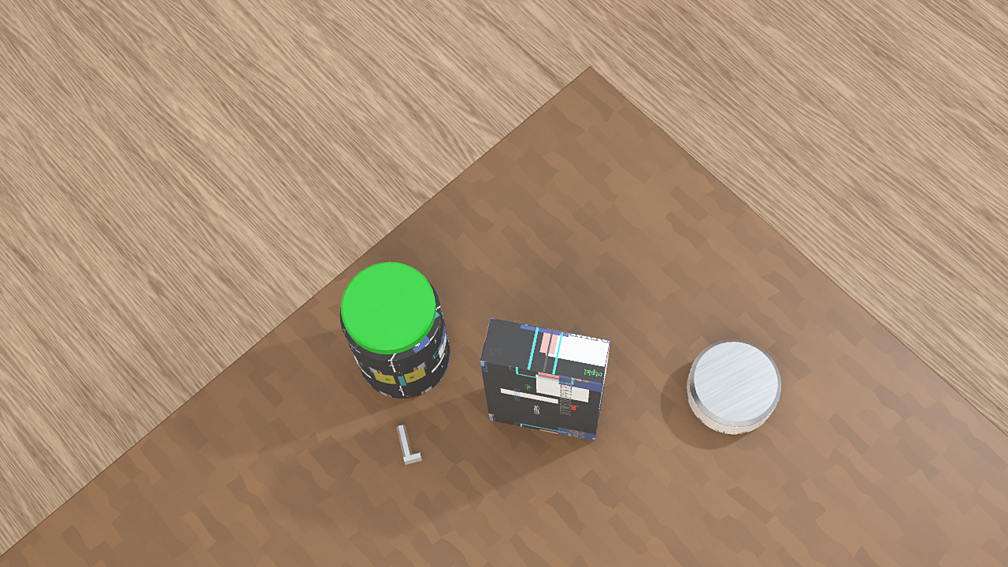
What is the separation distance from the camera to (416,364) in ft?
3.620

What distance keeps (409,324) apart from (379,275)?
53 mm

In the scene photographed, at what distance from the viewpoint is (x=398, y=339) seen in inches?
41.87

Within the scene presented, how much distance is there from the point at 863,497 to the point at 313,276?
123.9 cm

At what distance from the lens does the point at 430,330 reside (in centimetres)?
108.3

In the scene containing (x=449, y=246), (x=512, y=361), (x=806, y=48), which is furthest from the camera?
(x=806, y=48)

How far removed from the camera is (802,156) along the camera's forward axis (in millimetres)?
2220

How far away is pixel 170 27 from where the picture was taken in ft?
7.777

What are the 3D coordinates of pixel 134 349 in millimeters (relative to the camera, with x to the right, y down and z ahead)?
(-634, 113, 2124)

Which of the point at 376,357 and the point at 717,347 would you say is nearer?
the point at 376,357

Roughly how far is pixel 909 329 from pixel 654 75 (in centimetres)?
65.0

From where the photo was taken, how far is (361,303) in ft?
3.534

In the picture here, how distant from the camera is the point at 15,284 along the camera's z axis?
217.8 cm

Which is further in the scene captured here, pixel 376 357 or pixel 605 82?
pixel 605 82

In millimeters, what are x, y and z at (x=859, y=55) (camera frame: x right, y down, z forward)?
(659, -422, 2294)

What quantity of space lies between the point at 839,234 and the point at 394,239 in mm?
1144

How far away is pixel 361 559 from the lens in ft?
3.712
